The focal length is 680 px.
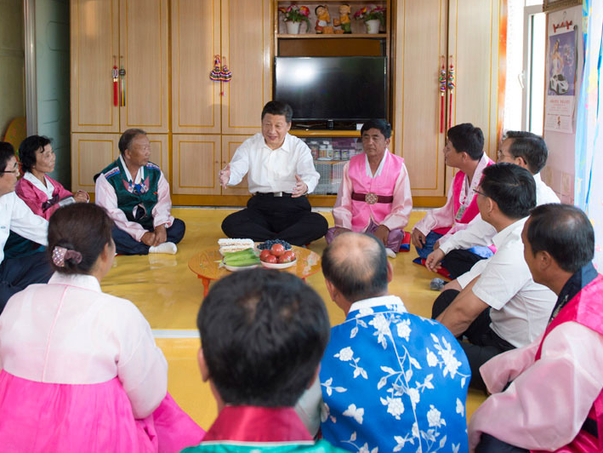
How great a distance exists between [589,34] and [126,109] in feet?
14.3

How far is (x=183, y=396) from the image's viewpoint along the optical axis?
2.65 metres

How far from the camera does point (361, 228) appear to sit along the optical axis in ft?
16.8

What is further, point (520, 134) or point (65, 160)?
point (65, 160)

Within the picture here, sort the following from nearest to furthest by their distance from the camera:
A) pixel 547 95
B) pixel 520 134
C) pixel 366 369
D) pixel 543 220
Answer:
1. pixel 366 369
2. pixel 543 220
3. pixel 520 134
4. pixel 547 95

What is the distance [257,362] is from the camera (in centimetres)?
103

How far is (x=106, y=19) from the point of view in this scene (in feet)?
21.4

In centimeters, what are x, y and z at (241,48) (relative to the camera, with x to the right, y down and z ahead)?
(-58, -172, 657)

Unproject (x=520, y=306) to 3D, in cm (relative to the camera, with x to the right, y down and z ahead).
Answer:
(83, 30, 260)

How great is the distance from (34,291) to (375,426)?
2.97ft

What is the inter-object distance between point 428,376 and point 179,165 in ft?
17.8

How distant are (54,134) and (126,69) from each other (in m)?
1.04

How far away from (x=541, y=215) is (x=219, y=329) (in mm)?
1281

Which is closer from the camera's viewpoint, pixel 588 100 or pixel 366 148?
pixel 588 100

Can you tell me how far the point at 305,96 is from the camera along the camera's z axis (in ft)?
21.8

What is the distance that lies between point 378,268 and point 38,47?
5.77 m

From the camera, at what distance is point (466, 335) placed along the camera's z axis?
3.00 metres

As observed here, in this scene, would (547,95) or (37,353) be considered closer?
(37,353)

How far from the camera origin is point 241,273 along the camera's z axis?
109 cm

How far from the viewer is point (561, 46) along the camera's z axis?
4.63 meters

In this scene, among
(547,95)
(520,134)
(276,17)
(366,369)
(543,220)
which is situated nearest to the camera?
(366,369)

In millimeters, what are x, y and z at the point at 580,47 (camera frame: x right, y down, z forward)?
(1760, -1130, 4331)

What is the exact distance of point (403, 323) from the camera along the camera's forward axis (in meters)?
1.65
